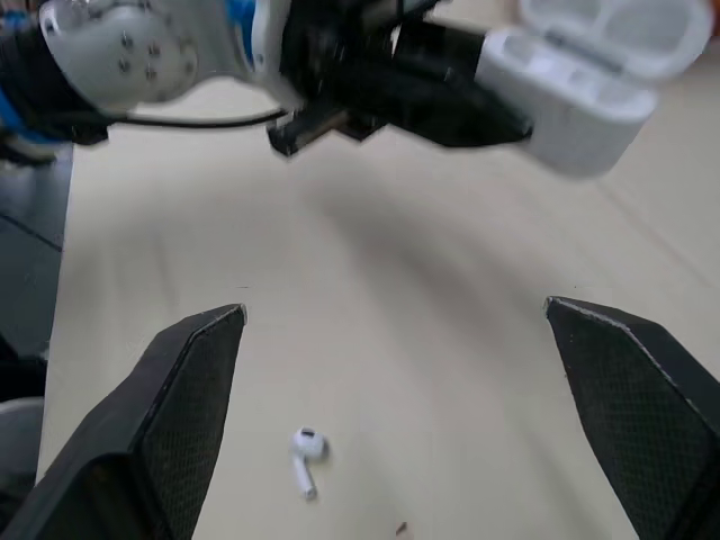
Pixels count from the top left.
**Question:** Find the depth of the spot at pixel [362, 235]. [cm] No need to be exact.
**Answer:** 30 centimetres.

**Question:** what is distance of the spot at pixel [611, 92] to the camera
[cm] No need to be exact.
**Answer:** 12 centimetres.

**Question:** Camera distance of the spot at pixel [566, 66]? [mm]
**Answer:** 124 millimetres.

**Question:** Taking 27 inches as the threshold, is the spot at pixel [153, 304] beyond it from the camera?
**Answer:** No.

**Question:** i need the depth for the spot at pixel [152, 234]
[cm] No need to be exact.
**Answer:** 32 centimetres.

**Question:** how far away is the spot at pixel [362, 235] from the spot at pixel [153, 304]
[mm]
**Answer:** 143 millimetres.

